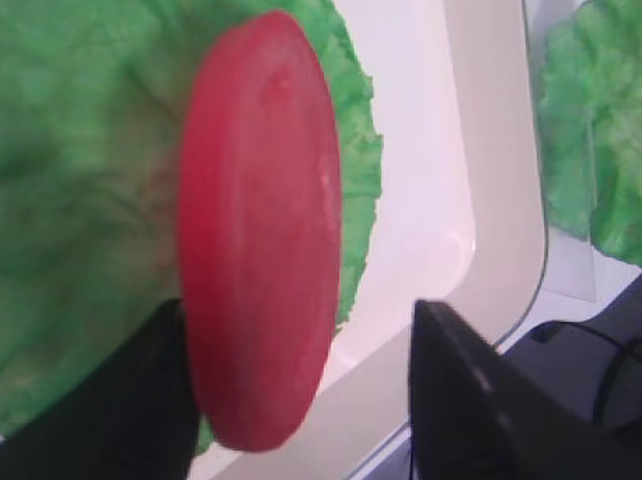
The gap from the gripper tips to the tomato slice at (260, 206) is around 2.3 centimeters.
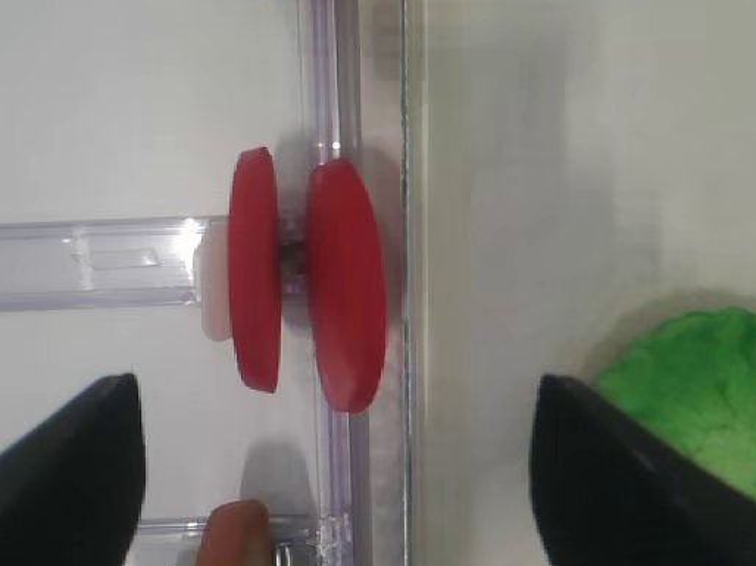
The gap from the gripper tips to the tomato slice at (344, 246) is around 9.1 centimeters.
